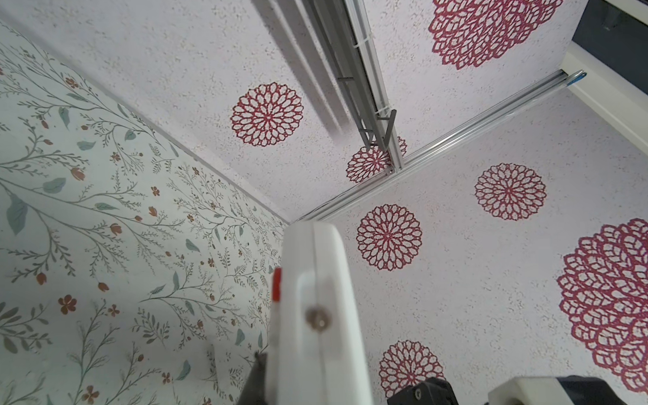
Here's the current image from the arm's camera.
In three-dimensional space, how far apart are the spot at pixel <458, 289> and the spot at pixel <524, 397>, in metres?
~0.770 m.
depth of the spot at pixel <63, 348>
I need it in metres.
~0.243 m.
Say the depth of the spot at pixel <26, 210>. I need it in metres.
~0.262 m.
From the viewpoint of this shot, is the spot at pixel <524, 397> under 0.09 m away? True or false?
False.
What distance separates the spot at pixel <458, 289> from the camera, in metres?
~0.838 m.
